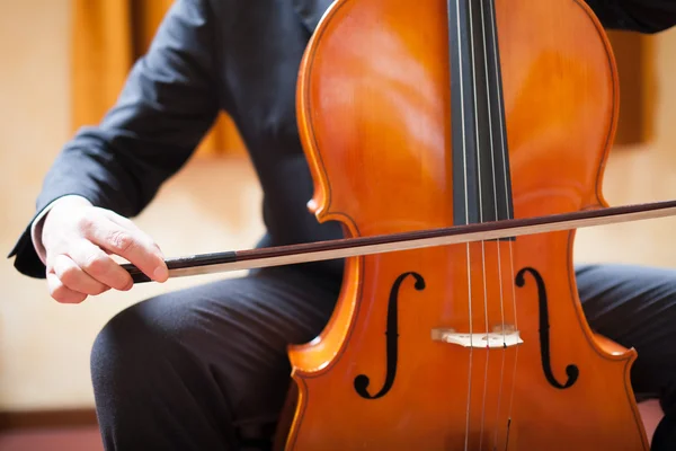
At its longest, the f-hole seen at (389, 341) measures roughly 127 mm.
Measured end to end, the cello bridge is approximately 88 mm.
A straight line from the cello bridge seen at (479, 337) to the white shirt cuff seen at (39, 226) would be 446 mm long.
